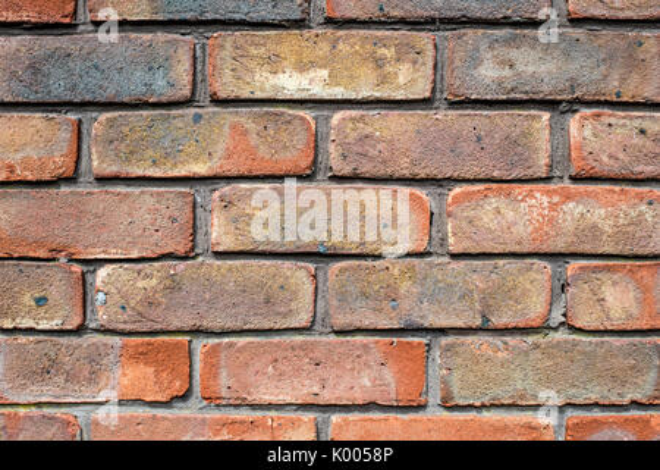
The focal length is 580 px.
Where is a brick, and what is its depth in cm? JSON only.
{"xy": [321, 66], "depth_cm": 56.3}
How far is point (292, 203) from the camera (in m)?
0.565
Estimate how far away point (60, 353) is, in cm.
57.1
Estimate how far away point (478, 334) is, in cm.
57.1
